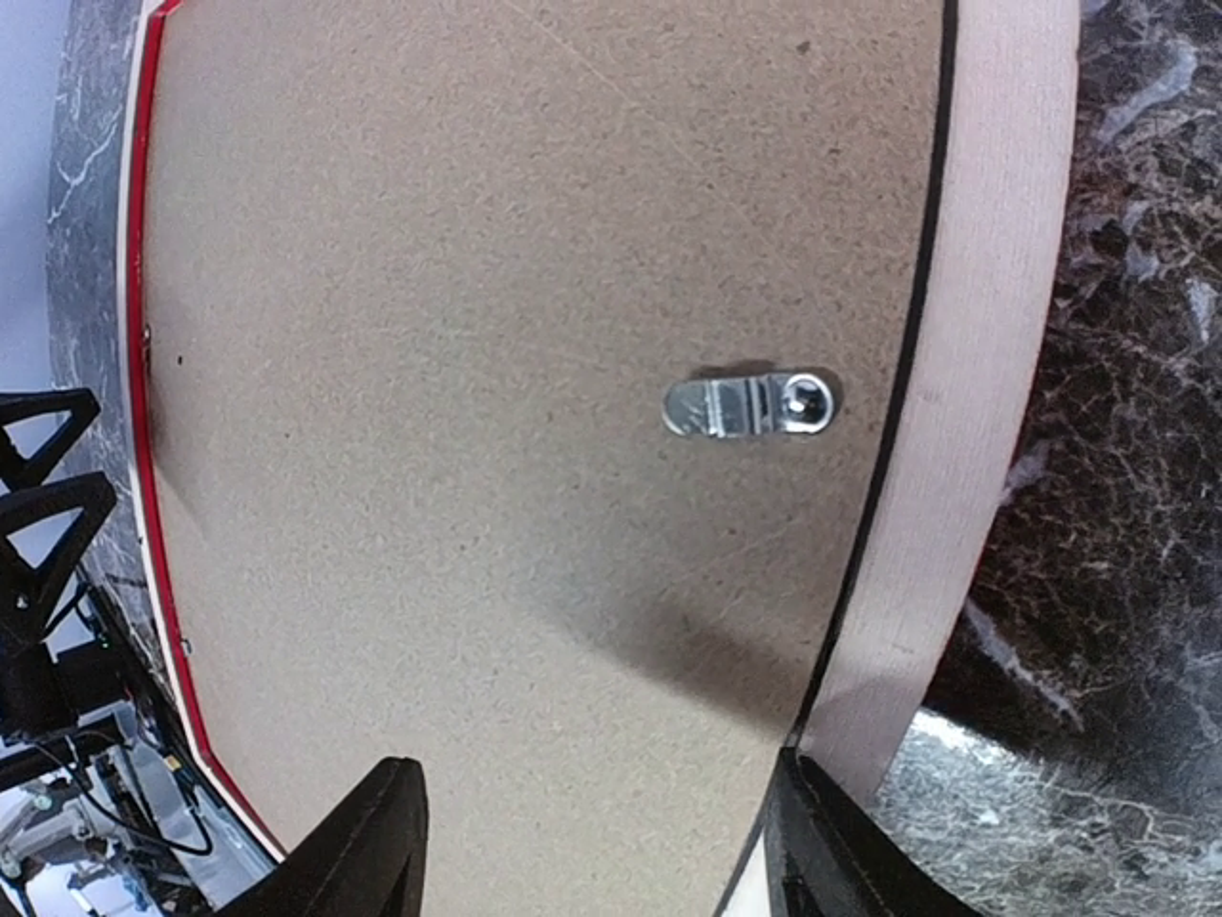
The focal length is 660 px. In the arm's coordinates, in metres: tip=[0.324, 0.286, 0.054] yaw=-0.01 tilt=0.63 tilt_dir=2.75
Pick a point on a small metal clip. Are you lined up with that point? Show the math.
Small metal clip: pixel (774, 402)
Going straight down, the gripper lands at: (690, 698)
Gap right in the picture ≈ 0.012 m
Gap up in the picture ≈ 0.058 m
Picture right, in the arm's axes = (cos(yaw), sin(yaw)) = (cos(-0.01), sin(-0.01)) = (1.000, -0.010)
Picture up, in the arm's axes = (-sin(yaw), cos(yaw)) = (0.010, 1.000)
Move = gap right × picture right + gap up × picture up = 0.012 × (1.000, -0.010) + 0.058 × (0.010, 1.000) = (0.013, 0.058) m
Goal = tip + move = (0.324, 0.286) + (0.013, 0.058) = (0.337, 0.344) m
Distance to move = √(0.013² + 0.058²) = 0.059 m
Lined up (within 0.02 m)? 0.059 ≥ 0.02, so no
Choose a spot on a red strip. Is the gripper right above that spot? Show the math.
Red strip: pixel (149, 501)
Going straight down, the gripper lands at: (690, 698)
Gap right in the picture ≈ -0.287 m
Gap up in the picture ≈ -0.008 m (measured in the arm's xy plane; from this camera angle, the point appears above the landing spot)
Picture right, in the arm's axes = (cos(yaw), sin(yaw)) = (cos(-0.01), sin(-0.01)) = (1.000, -0.010)
Picture up, in the arm's axes = (-sin(yaw), cos(yaw)) = (0.010, 1.000)
Move = gap right × picture right + gap up × picture up = -0.287 × (1.000, -0.010) + (-0.008) × (0.010, 1.000) = (-0.287, -0.005) m
Goal = tip + move = (0.324, 0.286) + (-0.287, -0.005) = (0.037, 0.281) m
Distance to move = √((-0.287)² + (-0.005)²) = 0.287 m
Lined up (within 0.02 m)? 0.287 ≥ 0.02, so no
